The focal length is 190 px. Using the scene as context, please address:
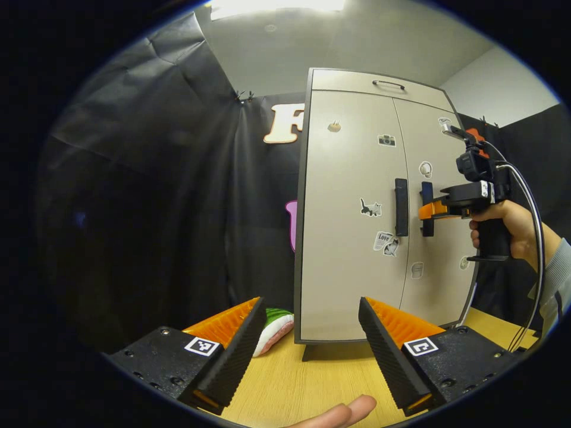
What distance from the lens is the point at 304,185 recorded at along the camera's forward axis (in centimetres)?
40.7

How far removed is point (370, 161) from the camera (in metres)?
0.39

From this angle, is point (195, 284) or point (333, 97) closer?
point (333, 97)

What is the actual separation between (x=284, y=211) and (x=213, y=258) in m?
0.40

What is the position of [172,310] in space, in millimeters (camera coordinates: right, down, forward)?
(-381, 345, 461)

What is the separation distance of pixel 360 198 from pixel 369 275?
197 mm

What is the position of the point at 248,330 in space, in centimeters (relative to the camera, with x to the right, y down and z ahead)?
(-2.6, 8.3, 9.8)

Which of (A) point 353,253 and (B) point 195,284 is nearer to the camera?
(A) point 353,253

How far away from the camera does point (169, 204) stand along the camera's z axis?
504 mm

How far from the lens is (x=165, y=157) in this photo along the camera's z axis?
1.486 feet

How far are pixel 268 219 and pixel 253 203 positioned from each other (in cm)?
10.8

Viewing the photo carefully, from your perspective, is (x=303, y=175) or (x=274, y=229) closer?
(x=303, y=175)

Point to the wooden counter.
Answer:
(301, 380)

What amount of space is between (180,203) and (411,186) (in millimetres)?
670

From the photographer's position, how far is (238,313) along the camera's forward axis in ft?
0.38

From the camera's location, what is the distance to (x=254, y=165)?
879mm

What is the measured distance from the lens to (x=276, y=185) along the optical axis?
2.822 ft

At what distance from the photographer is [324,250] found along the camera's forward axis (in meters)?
0.39
